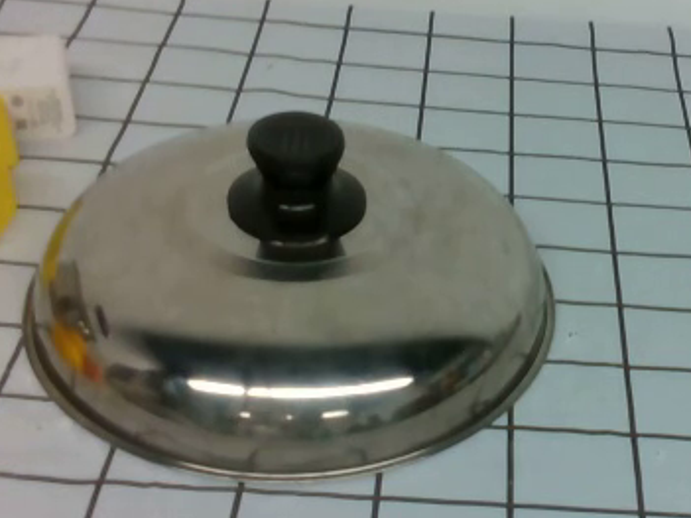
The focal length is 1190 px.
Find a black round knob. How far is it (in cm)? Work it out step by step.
Position in the image: (298, 201)
Opposite edges: (279, 254), (323, 117)
Apparent span = sqrt((323 - 279)^2 + (254 - 117)^2) = 144 px
Physical span: about 5.6 cm
Depth = focal length * physical span / apparent span = 1190 * 5.6 / 144 = 46.3 cm
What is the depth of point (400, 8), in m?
0.73
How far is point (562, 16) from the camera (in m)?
0.75
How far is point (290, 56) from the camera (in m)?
0.67
